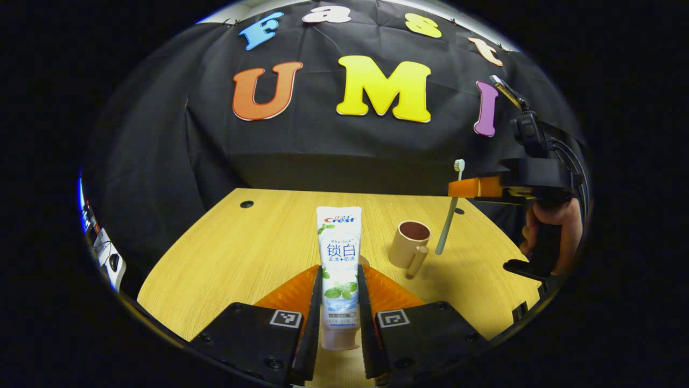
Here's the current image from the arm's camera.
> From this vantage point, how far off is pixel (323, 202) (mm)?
584 mm.
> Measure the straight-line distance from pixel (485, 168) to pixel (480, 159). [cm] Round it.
7 cm.
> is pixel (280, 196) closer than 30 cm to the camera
Nope.
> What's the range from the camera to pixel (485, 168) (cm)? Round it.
59 cm.
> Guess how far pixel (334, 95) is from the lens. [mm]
490 mm.
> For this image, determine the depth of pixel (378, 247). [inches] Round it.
16 in.
